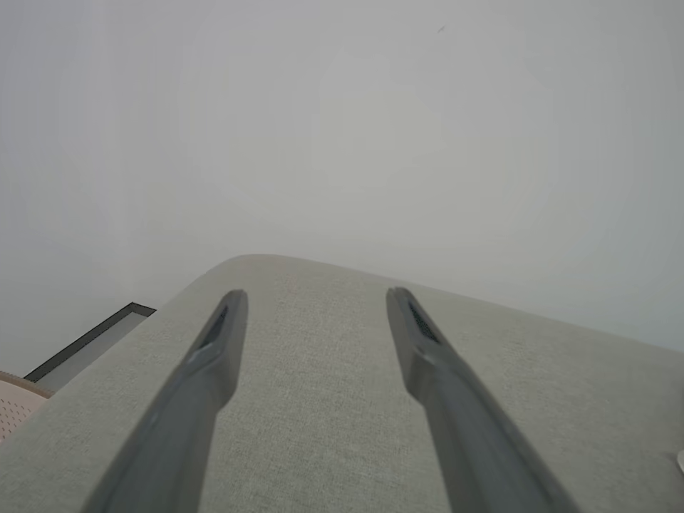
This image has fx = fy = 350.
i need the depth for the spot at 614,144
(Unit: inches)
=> 21
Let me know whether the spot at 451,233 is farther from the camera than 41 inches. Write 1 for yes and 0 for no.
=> 0
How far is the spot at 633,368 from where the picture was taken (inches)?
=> 14
